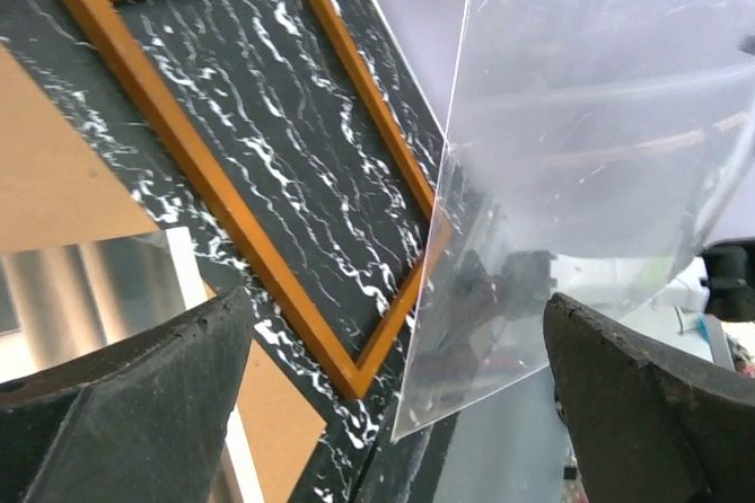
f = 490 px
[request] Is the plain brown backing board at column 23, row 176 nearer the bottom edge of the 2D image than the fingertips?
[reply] No.
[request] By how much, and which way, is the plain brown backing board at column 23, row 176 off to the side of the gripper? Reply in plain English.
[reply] It's 243 mm to the left.
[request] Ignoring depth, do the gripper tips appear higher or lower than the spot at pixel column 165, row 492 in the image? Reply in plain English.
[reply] The gripper tips are higher in the image.
